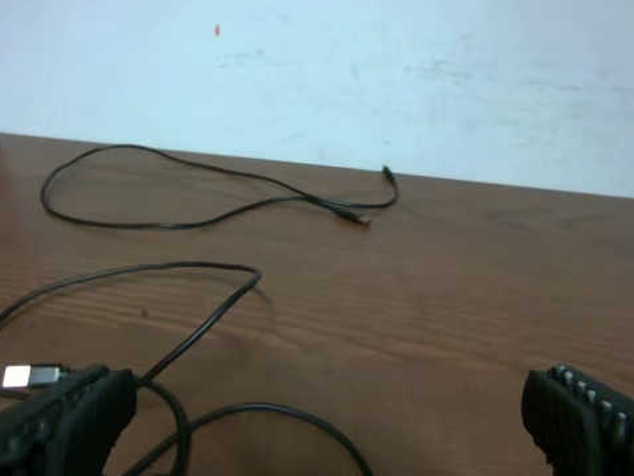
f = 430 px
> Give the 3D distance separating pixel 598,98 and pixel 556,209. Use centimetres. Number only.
14.5
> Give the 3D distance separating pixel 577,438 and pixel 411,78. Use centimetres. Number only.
52.4
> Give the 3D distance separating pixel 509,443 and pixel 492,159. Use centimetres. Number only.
41.0
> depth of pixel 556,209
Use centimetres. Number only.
53.9
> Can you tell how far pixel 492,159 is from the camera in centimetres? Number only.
57.7
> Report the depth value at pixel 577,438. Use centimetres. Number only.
7.9
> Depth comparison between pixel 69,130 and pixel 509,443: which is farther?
pixel 69,130
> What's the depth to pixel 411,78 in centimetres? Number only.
54.0
